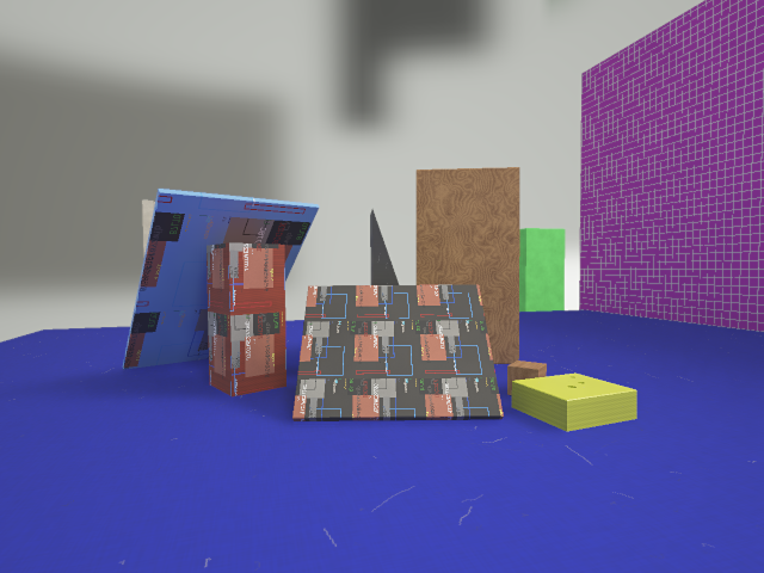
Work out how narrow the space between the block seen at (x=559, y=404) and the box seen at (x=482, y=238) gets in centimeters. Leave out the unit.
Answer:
12.8
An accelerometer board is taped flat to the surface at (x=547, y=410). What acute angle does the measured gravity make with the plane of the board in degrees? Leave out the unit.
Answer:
0
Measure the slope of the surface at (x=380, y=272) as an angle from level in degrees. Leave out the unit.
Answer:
90
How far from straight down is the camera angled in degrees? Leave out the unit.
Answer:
88
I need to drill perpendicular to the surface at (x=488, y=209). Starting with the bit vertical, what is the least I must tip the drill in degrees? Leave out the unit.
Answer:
90
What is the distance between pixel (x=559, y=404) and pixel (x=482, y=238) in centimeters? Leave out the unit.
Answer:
23.3
